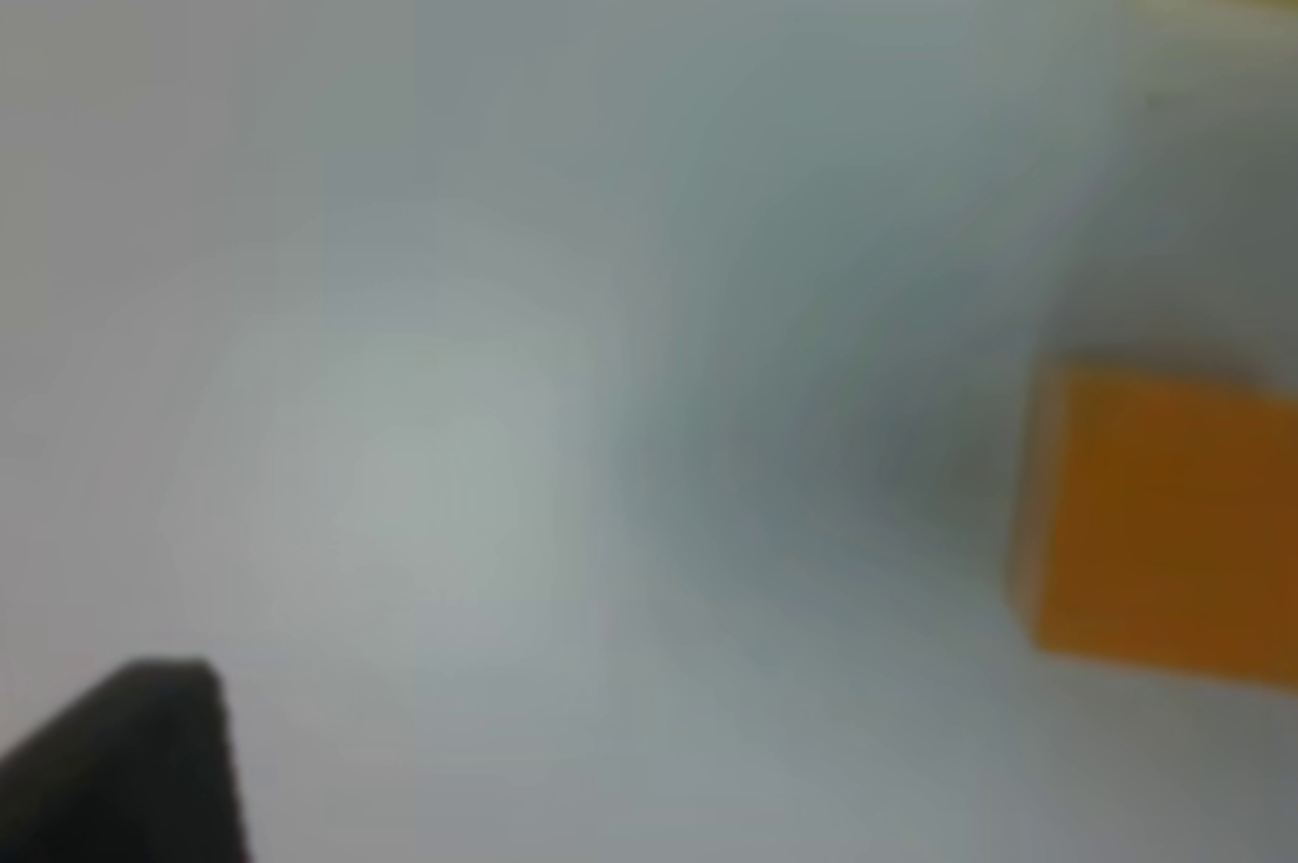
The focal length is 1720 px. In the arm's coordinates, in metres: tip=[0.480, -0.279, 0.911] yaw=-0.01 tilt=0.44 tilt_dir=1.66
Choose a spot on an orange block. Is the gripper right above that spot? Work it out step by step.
Orange block: pixel (1176, 498)
Where the gripper would land: (847, 523)
Gap right in the image ~ 0.047 m
Gap up in the image ~ 0.006 m
Image right, in the arm's axes = (cos(yaw), sin(yaw)) = (cos(-0.01), sin(-0.01)) = (1.000, -0.010)
Image up, in the arm's axes = (-sin(yaw), cos(yaw)) = (0.010, 1.000)
Move = gap right * image right + gap up * image up = 0.047 * (1.000, -0.010) + 0.006 * (0.010, 1.000) = (0.047, 0.006) m
Goal = tip + move = (0.480, -0.279) + (0.047, 0.006) = (0.527, -0.273) m
Length of the move = sqrt(0.047**2 + 0.006**2) = 0.047 m
Lined up (within 0.02 m)? 0.047 >= 0.02, so no
